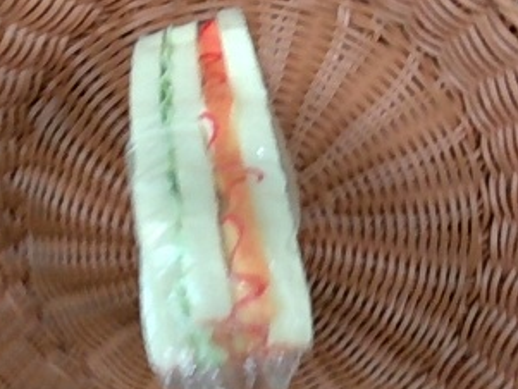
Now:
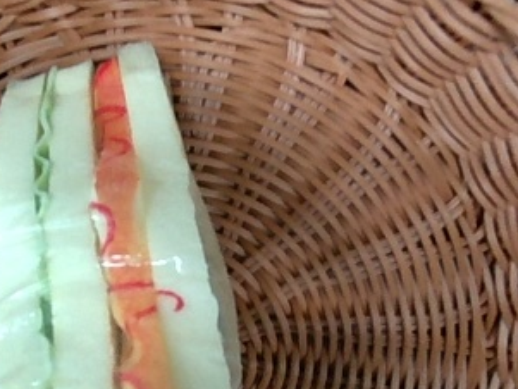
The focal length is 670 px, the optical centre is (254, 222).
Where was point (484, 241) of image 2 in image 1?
[481, 159]
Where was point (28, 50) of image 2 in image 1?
[148, 14]
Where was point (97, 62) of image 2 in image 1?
[201, 22]
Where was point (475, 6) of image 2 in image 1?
out of view
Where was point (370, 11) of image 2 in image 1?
out of view
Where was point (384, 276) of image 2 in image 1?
[406, 183]
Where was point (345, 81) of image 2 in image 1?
[379, 37]
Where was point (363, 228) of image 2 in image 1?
[391, 145]
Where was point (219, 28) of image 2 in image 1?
out of view
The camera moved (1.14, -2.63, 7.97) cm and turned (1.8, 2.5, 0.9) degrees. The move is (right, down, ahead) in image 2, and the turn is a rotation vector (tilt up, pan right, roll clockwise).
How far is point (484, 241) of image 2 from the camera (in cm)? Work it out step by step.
Match in image 1: (481, 159)
Lens distortion: small
With the camera's turn undone = (481, 159) rotated by (-1.8, -2.5, -0.9) degrees = (448, 178)
Shift in y = 178 - 241 = -63 px
Pixels from centre = 178 - 222 = -44 px
Depth = (focal length * move down - pixels from centre * move ahead) / shift = (670 * (-2.63) - (-44) * 7.97) / (-63) = (-1762.1 - (-350.68)) / (-63) = -1411.42 / (-63) = 22.4 cm
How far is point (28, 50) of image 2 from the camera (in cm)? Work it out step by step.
Match in image 1: (148, 14)
Lens distortion: small
With the camera's turn undone = (148, 14) rotated by (-1.8, -2.5, -0.9) degrees = (116, 37)
Shift in x = 116 - 28 = 88 px
Pixels from centre = 116 - 254 = -138 px
Depth = (focal length * move right - pixels from centre * move ahead) / shift = (670 * 1.14 - (-138) * 7.97) / 88 = (763.8 - (-1099.86)) / 88 = 1863.66 / 88 = 21.2 cm
